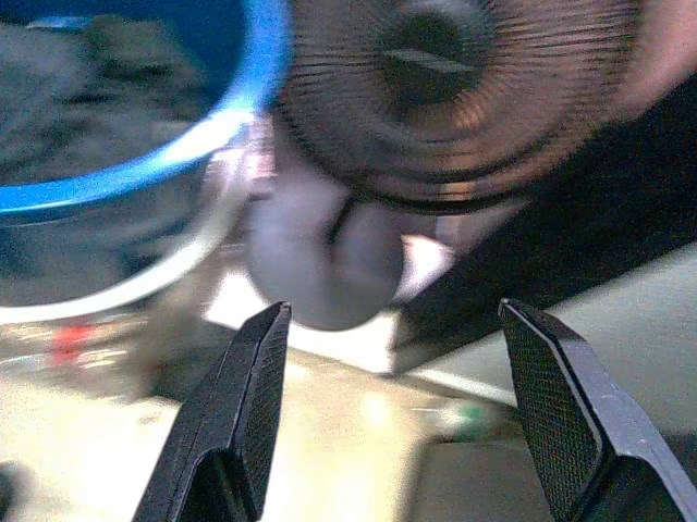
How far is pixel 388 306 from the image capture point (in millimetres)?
811

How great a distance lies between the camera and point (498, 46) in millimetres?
375

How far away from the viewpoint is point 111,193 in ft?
0.617

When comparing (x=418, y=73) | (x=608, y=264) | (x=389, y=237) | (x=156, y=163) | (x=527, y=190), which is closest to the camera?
(x=156, y=163)

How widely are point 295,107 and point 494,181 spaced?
21.8 cm

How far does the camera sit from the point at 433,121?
1.399 feet

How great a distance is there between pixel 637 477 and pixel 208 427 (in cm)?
6.5

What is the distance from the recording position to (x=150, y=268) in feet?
1.042

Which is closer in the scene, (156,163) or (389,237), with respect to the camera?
(156,163)

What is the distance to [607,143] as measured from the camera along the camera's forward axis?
0.387 m

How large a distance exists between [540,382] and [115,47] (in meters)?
0.412

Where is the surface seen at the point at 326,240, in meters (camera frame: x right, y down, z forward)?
(-0.049, -0.024, 0.807)

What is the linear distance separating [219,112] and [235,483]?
0.681 feet

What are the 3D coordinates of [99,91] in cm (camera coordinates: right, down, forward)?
(-20.1, -12.9, 34.6)

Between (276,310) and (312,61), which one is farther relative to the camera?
(312,61)

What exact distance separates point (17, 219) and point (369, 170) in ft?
1.143

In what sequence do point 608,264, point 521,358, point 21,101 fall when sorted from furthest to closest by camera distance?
point 608,264, point 21,101, point 521,358

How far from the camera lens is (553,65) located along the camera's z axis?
380 mm

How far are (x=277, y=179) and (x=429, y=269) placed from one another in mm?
343

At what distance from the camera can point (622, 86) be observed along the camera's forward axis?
0.370m

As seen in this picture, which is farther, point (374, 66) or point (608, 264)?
point (374, 66)

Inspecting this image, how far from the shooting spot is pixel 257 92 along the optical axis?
253 mm

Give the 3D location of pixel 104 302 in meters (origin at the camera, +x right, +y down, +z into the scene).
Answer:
(-0.165, 0.032, 0.289)
